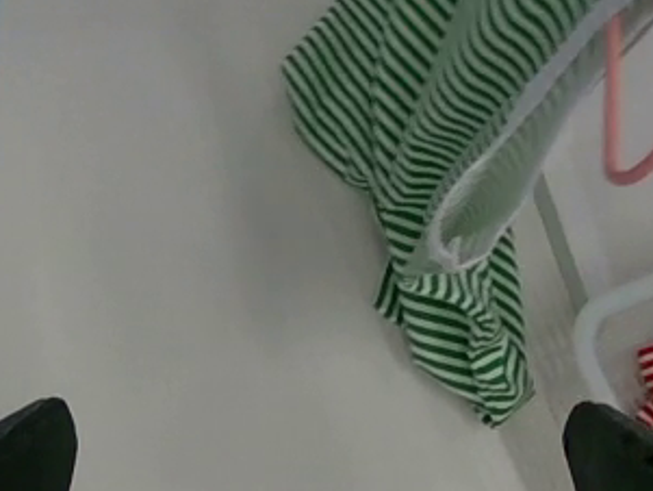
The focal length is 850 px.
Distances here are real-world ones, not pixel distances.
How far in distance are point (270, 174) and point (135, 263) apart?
0.117m

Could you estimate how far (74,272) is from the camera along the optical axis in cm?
52.6

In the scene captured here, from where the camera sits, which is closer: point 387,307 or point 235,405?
point 235,405

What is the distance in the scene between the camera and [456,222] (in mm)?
365

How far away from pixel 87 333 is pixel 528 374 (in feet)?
0.923

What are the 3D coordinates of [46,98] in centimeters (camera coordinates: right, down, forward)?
(-18.6, -9.6, 57.3)

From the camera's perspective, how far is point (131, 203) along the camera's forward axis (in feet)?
1.829

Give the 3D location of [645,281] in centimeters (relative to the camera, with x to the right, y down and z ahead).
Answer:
(19.7, 2.2, 51.9)

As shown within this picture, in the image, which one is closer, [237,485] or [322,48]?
[237,485]

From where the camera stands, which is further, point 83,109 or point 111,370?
point 83,109

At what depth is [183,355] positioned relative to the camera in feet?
1.717

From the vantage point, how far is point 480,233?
356 millimetres

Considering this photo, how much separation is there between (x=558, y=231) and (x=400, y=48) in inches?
7.96

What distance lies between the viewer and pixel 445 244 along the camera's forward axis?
36.7 cm

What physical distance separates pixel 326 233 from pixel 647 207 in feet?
0.920

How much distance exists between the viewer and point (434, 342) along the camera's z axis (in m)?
0.532

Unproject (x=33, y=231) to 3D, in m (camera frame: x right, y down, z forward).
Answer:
(-0.182, -0.008, 0.530)

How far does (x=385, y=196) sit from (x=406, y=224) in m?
0.043

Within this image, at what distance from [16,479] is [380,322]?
462 mm

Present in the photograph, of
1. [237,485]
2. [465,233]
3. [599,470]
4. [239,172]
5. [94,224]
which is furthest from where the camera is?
[239,172]

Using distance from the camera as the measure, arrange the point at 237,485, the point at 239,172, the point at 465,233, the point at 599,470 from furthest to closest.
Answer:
1. the point at 239,172
2. the point at 237,485
3. the point at 465,233
4. the point at 599,470

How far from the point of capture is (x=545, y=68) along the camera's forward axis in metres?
0.328

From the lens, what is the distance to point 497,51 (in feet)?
1.248
